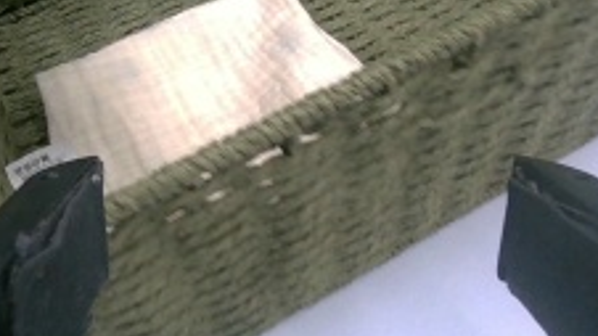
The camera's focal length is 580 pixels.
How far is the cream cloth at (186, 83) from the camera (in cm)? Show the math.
True size ≈ 13.8 cm
Edges: (54, 142), (319, 26)
Size in the image = √((319 − 54)² + (142 − 26)²) = 289 px
Depth = focal length × true size ÷ size in the image = 580 × 13.8 ÷ 289 = 27.7 cm
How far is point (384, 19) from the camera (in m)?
0.32
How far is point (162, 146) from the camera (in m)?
0.26
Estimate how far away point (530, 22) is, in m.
0.16
